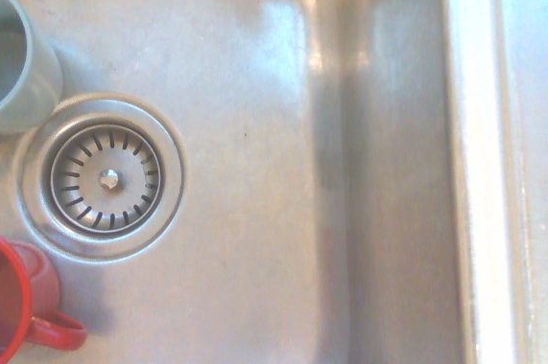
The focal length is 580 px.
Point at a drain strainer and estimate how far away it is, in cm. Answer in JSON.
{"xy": [105, 173], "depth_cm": 42.0}
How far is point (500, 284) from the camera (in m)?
0.201
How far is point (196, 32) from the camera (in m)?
0.414
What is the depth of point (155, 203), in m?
0.415
